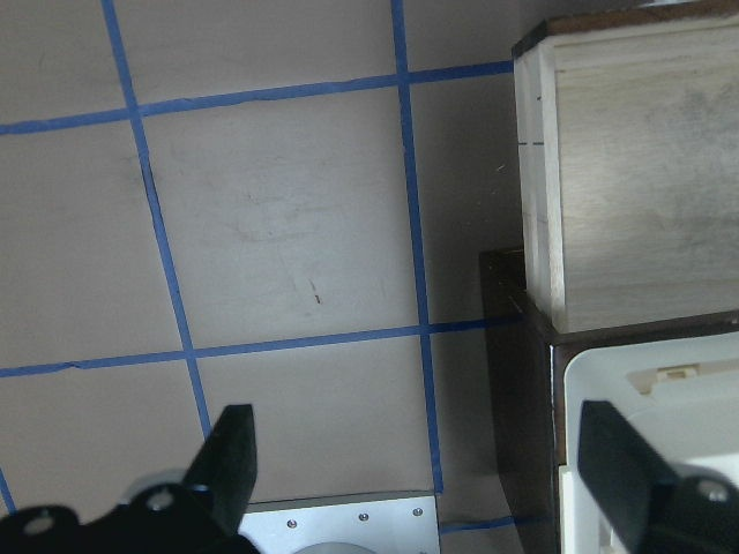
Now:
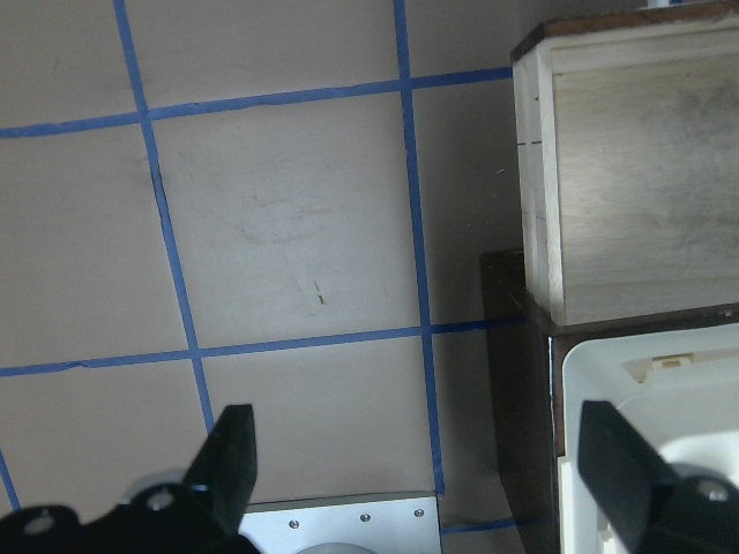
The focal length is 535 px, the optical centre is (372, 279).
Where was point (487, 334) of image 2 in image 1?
[487, 333]
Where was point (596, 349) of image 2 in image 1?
[599, 358]
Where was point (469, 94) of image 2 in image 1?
[468, 88]
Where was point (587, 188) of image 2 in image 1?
[589, 189]
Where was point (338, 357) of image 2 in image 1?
[336, 357]
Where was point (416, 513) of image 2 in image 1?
[414, 512]
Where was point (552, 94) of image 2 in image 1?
[555, 93]
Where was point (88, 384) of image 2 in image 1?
[82, 386]
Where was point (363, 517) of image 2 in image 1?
[361, 516]
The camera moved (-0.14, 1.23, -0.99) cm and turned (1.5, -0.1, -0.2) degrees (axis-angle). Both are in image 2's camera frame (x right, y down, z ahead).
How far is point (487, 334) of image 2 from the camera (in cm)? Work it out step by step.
In image 1: (487, 333)
Lens distortion: small
Without the rotation = (487, 333) rotated by (-1.5, 0.1, 0.2) degrees = (488, 348)
Shift in y = 348 − 334 = 14 px
Pixels from centre = 348 − 279 = 69 px
Depth = (focal length × move down − pixels from centre × move ahead) / shift = (535 × 1.23 − 69 × (-0.99)) / 14 = (658.05 − (-68.31)) / 14 = 726.36 / 14 = 51.9 cm
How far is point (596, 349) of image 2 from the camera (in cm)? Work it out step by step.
In image 1: (599, 358)
Lens distortion: small
Without the rotation = (599, 358) rotated by (-1.5, 0.1, 0.2) degrees = (601, 373)
Shift in y = 373 − 349 = 24 px
Pixels from centre = 373 − 279 = 94 px
Depth = (focal length × move down − pixels from centre × move ahead) / shift = (535 × 1.23 − 94 × (-0.99)) / 24 = (658.05 − (-93.06)) / 24 = 751.11 / 24 = 31.3 cm
